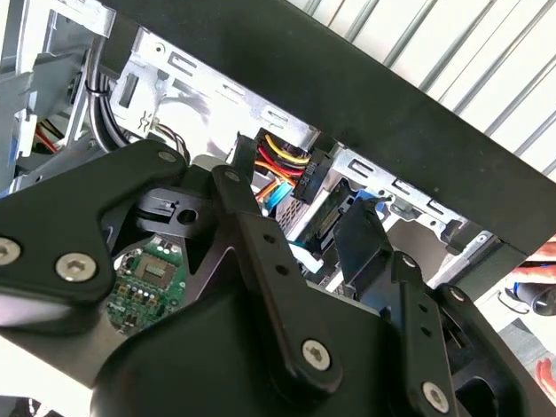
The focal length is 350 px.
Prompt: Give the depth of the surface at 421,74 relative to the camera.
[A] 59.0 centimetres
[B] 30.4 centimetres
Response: [B]

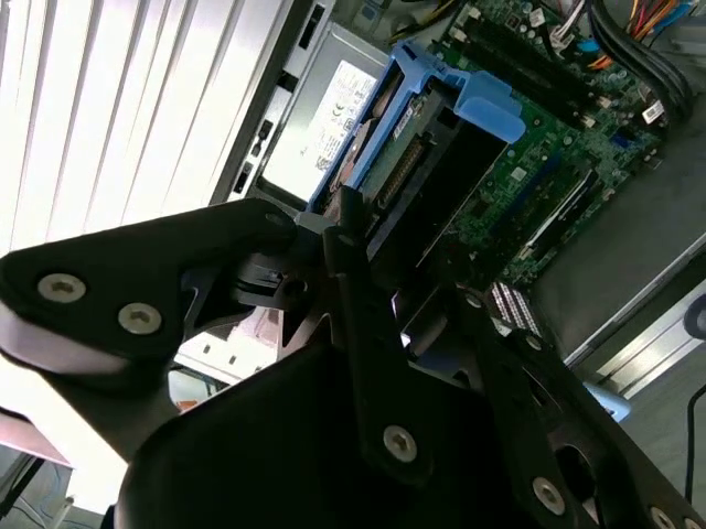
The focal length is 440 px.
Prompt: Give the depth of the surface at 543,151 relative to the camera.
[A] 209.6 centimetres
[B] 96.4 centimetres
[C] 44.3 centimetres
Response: [C]

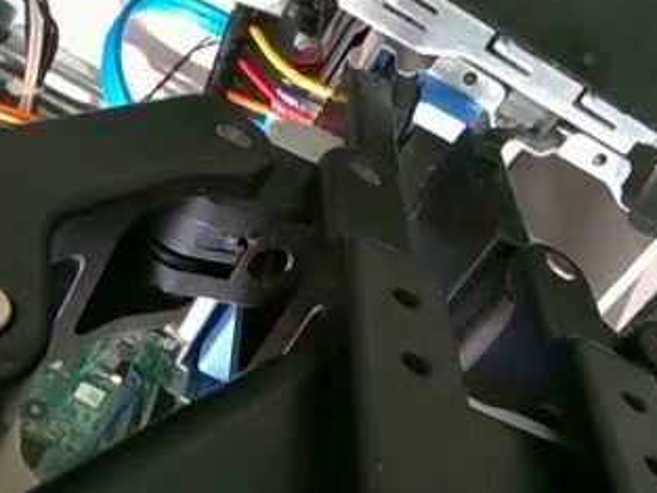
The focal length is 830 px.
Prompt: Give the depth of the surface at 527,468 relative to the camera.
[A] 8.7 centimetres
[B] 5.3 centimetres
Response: [A]

